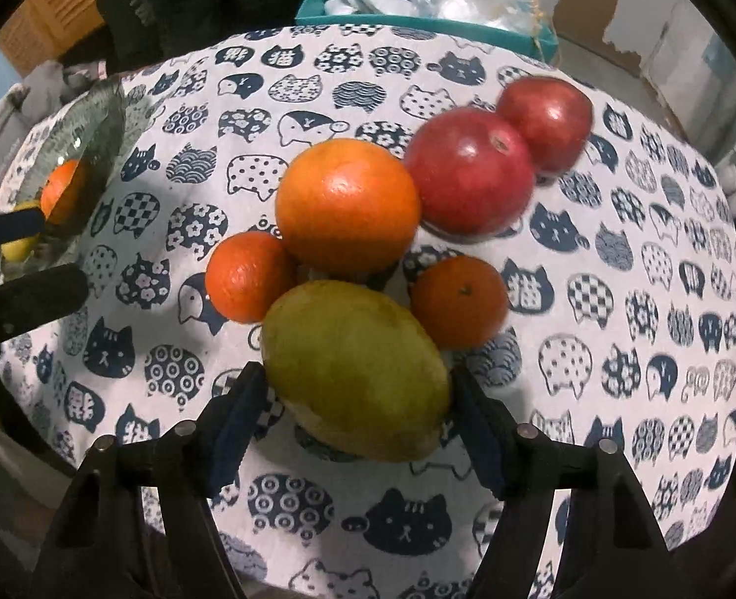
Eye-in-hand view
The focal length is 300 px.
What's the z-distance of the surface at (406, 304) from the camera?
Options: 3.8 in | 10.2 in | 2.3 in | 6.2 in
6.2 in
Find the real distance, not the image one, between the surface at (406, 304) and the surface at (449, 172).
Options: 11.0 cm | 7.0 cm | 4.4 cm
7.0 cm
